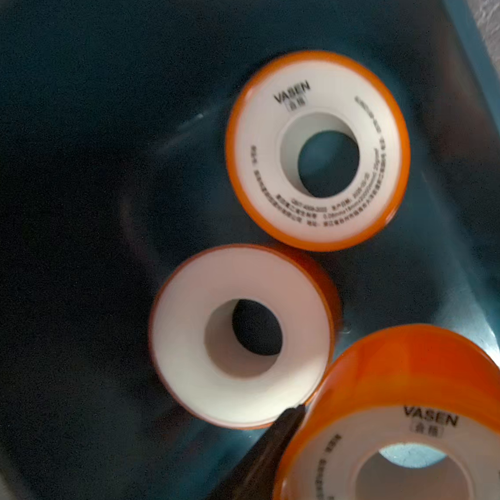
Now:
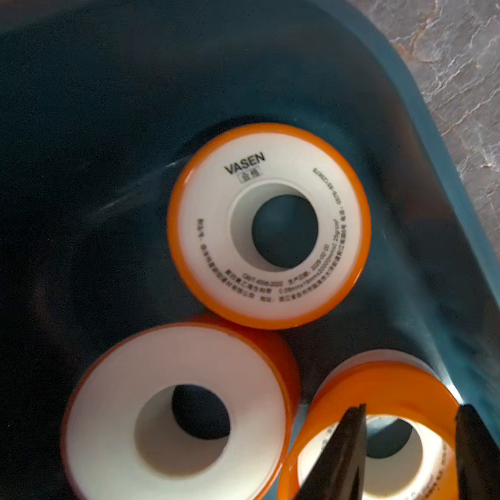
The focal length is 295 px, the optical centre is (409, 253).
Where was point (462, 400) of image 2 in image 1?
[497, 344]
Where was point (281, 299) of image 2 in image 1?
[325, 224]
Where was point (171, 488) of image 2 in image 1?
[234, 385]
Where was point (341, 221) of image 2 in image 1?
[381, 150]
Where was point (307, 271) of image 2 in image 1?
[349, 198]
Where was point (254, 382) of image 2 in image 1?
[302, 300]
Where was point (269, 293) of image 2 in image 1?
[315, 218]
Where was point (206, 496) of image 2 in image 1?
[262, 395]
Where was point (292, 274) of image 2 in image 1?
[335, 201]
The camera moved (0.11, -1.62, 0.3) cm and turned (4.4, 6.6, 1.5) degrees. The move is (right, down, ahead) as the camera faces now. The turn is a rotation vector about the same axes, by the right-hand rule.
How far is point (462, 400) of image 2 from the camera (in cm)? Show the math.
Same point in image 1: (497, 344)
Lens distortion: small, but non-square pixels can throw off triangulation
Depth ≈ 14.4 cm
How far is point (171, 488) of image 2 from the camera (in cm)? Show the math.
Same point in image 1: (234, 385)
Lens distortion: small, but non-square pixels can throw off triangulation
Depth ≈ 10.0 cm
